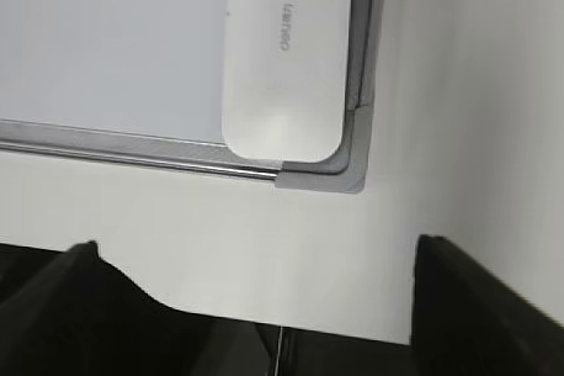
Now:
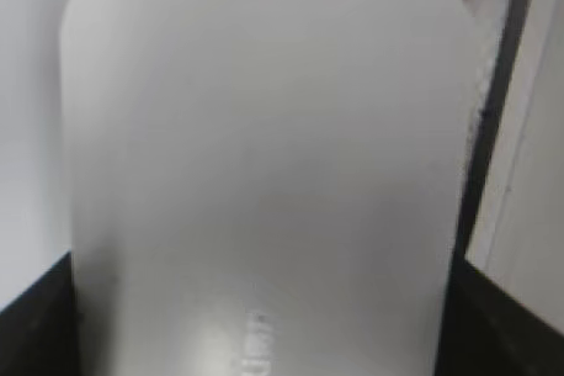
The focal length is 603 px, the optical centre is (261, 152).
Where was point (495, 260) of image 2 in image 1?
[395, 56]
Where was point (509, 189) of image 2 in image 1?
[397, 21]
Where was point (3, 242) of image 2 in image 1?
[186, 42]
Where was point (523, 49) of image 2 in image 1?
out of view
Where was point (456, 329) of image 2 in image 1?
on the gripper
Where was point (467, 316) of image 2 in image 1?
on the gripper
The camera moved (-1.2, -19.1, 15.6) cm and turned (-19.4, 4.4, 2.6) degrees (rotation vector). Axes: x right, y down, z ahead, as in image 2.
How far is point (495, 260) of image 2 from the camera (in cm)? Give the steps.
Match in image 1: (395, 56)
Lens distortion: small
With the camera's turn undone = (395, 56) rotated by (19.4, -4.4, -2.6) degrees = (350, -177)
Disparity in y = -177 - 260 = -437 px
Pixels from centre = -177 - 152 = -329 px
Depth = (focal length * move down - pixels from centre * move ahead) / disparity = (603 * (-19.1) - (-329) * 15.6) / (-437) = (-11517.3 - (-5132.4)) / (-437) = -6384.9 / (-437) = 14.6 cm
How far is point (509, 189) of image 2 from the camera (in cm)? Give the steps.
Match in image 1: (397, 21)
Lens distortion: small
With the camera's turn undone = (397, 21) rotated by (19.4, -4.4, -2.6) degrees = (353, -222)
Disparity in y = -222 - 189 = -411 px
Pixels from centre = -222 - 152 = -374 px
Depth = (focal length * move down - pixels from centre * move ahead) / disparity = (603 * (-19.1) - (-374) * 15.6) / (-411) = (-11517.3 - (-5834.4)) / (-411) = -5682.9 / (-411) = 13.8 cm
